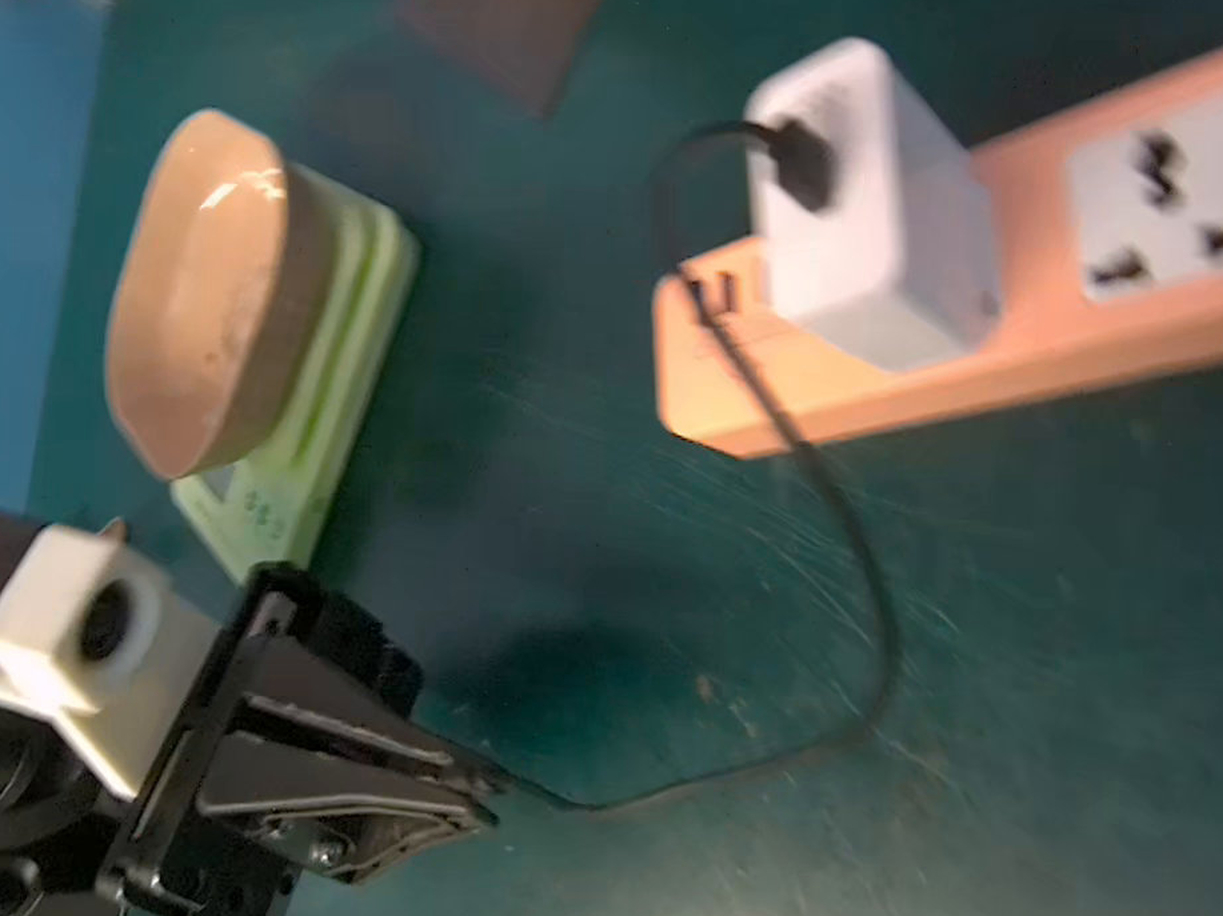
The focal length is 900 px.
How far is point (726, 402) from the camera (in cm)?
24.9
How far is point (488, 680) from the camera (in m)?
0.342
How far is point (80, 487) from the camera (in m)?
0.657
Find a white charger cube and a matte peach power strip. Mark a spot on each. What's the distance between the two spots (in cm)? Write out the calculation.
White charger cube: pixel (879, 266), depth ≈ 17.2 cm
Matte peach power strip: pixel (1191, 227), depth ≈ 17.8 cm
Offset in the image plane ≈ 6.5 cm
Depth offset = 17.8 − 17.2 = 0.6 cm
Total distance = √(offset in the image plane² + depth offset²) = √(6.5² + 0.6²) = 6.5 cm
